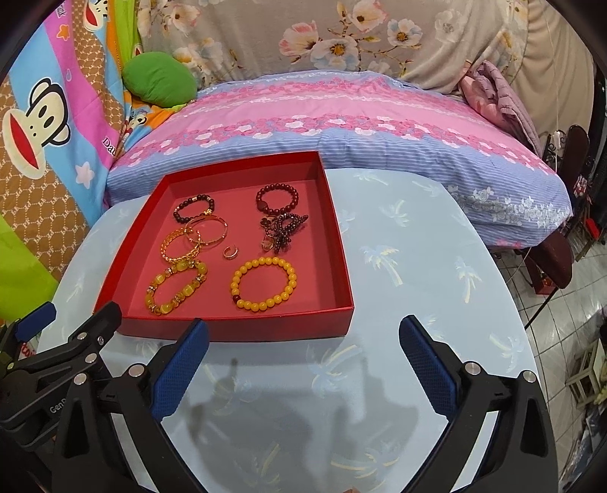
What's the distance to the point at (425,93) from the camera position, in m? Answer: 0.748 metres.
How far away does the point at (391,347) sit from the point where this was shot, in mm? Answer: 179 millimetres.
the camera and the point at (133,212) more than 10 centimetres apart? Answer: Yes.
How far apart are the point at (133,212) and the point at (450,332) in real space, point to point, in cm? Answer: 49.3 centimetres.
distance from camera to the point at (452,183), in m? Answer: 0.377 metres.
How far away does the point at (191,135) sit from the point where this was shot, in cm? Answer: 44.1 centimetres.
